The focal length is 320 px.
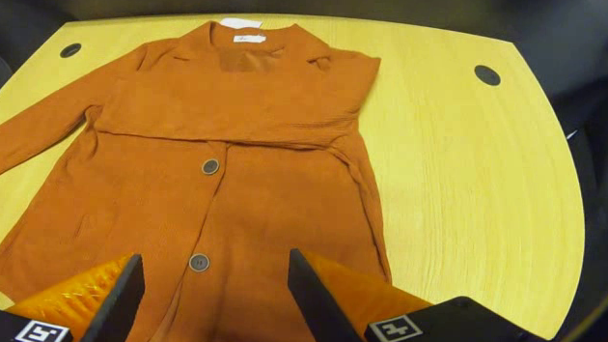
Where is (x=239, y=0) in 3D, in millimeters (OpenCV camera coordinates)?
(-107, -372, 508)

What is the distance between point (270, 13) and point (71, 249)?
58.2cm

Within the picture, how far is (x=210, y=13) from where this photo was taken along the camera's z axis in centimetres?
54.8

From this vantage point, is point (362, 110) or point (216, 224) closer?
point (216, 224)

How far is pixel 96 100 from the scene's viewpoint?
0.403 meters

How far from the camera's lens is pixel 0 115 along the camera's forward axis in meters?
0.396

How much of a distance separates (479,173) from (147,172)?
426mm

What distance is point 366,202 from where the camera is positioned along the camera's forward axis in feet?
1.114

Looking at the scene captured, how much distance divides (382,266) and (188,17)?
630 millimetres

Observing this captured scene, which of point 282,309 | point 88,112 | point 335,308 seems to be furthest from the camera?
point 88,112

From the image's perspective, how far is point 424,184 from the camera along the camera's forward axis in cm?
36.3

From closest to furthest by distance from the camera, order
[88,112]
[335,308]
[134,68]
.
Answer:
1. [335,308]
2. [88,112]
3. [134,68]

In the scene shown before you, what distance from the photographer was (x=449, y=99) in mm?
441

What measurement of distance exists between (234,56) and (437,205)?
0.400 meters

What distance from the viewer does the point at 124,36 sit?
52.8 cm

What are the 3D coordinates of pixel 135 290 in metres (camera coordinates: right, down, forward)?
(-0.074, 0.069, 0.124)

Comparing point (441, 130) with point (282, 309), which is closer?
point (282, 309)

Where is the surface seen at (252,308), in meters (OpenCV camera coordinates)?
(-0.038, 0.150, 0.268)

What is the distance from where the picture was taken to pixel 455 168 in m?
0.374

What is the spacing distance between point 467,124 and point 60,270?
57.0 centimetres

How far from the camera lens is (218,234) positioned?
0.302 m

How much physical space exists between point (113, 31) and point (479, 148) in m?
0.773

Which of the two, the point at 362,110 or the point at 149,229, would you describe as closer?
the point at 149,229
